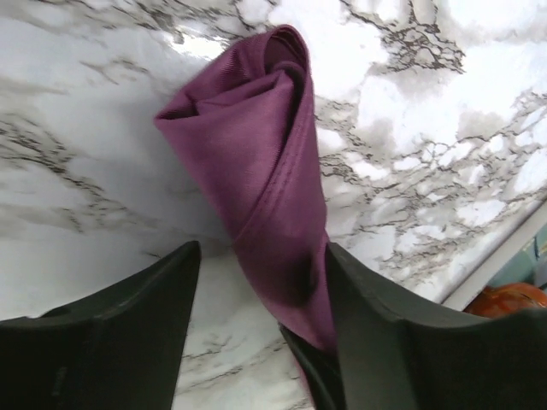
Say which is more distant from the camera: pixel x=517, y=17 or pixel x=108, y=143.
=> Pixel x=517, y=17
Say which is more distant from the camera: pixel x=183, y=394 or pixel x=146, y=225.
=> Pixel x=183, y=394
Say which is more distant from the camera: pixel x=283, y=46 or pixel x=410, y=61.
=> Pixel x=410, y=61
